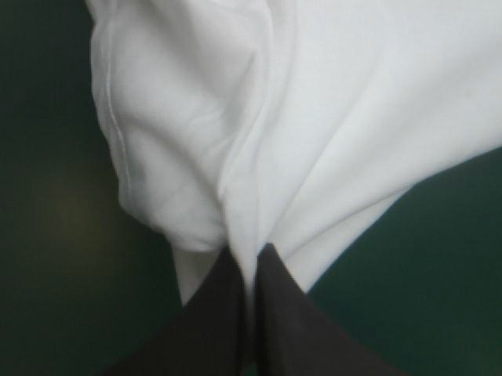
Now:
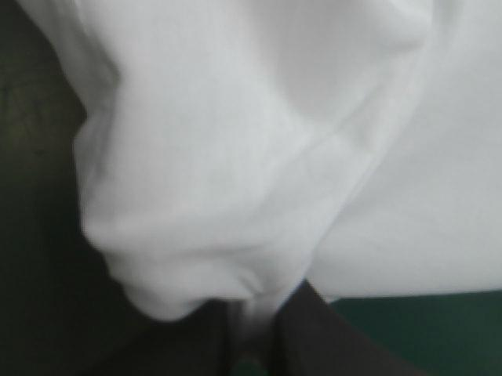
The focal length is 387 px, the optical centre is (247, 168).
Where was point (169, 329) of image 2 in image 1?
on the gripper
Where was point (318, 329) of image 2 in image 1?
on the gripper
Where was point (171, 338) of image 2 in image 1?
on the gripper
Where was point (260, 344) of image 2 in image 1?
moved
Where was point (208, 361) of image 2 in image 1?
on the gripper
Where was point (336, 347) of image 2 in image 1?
on the gripper
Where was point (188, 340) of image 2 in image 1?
on the gripper
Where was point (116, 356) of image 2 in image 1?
on the gripper
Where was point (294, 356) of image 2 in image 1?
on the gripper
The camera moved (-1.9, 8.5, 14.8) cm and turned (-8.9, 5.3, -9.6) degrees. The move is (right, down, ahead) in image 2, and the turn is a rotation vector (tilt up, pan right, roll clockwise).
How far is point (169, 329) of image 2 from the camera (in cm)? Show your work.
In image 1: it moves with the camera, so can't triangulate
Depth ~ 7.3 cm
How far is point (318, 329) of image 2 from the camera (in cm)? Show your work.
In image 1: it moves with the camera, so can't triangulate
Depth ~ 7.3 cm
